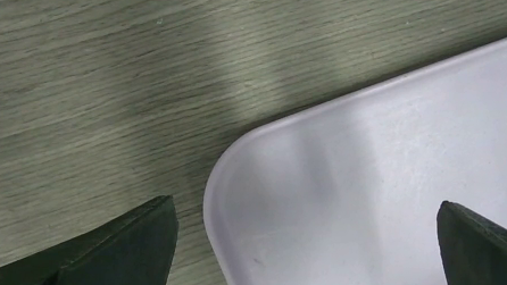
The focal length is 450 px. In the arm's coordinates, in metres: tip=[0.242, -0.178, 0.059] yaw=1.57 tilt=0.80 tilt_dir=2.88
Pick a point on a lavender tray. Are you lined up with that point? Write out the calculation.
Lavender tray: at (427, 166)
Going straight down, the gripper lands at: (280, 184)
Gap right in the picture ≈ 0.070 m
Gap up in the picture ≈ 0.006 m
Picture right, in the arm's axes = (cos(yaw), sin(yaw)) = (cos(1.57), sin(1.57)) = (0.001, 1.000)
Picture up, in the arm's axes = (-sin(yaw), cos(yaw)) = (-1.000, 0.001)
Move = gap right * picture right + gap up * picture up = 0.070 * (0.001, 1.000) + 0.006 * (-1.000, 0.001) = (-0.006, 0.070) m
New position = tip + move = (0.242, -0.178) + (-0.006, 0.070) = (0.236, -0.108) m
Length of the move = sqrt((-0.006)^2 + 0.070^2) = 0.070 m
Lined up (within 0.02 m)? 0.070 >= 0.02, so no
